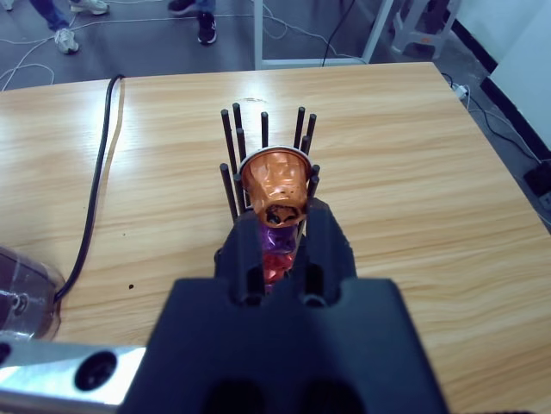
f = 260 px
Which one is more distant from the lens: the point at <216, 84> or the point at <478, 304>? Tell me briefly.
My answer is the point at <216, 84>.

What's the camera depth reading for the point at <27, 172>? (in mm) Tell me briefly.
326 mm, roughly.

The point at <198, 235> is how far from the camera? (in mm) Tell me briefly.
The camera is 307 mm from the point at <198, 235>.

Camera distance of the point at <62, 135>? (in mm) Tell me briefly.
Around 356 mm.

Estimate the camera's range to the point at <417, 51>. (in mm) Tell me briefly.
The camera is 1874 mm from the point at <417, 51>.

